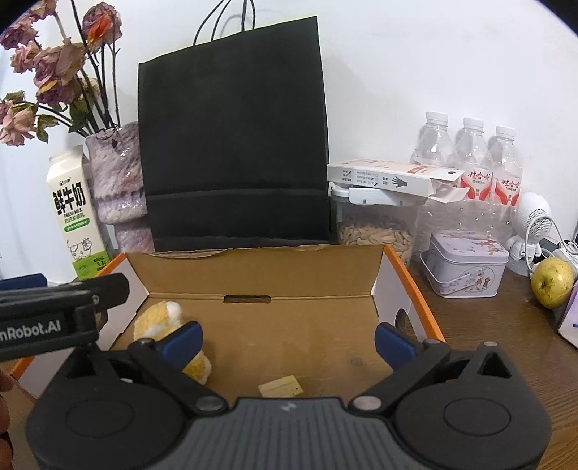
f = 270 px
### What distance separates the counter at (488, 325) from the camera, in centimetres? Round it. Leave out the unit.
24

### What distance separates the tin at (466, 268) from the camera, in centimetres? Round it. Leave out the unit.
28

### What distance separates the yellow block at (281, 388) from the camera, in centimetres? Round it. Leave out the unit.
20

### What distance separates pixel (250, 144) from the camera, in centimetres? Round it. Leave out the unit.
28

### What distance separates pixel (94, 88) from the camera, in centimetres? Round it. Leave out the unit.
27

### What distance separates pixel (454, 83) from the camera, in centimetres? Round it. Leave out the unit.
28

